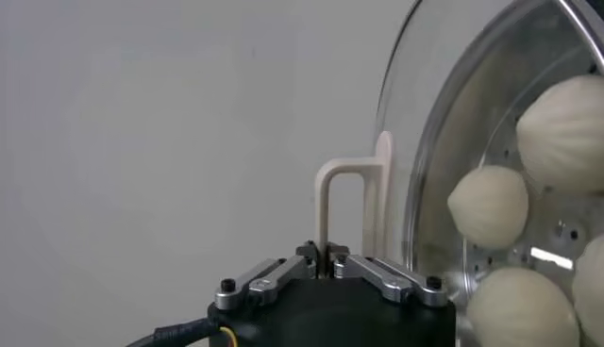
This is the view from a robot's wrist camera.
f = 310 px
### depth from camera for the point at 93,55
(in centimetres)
52.6

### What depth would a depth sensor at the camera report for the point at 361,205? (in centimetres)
54.4

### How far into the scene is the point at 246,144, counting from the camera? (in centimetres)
53.2

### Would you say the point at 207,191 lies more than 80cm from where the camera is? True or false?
false

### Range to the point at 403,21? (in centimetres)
50.7

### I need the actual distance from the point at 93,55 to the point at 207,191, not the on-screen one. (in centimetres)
30.3

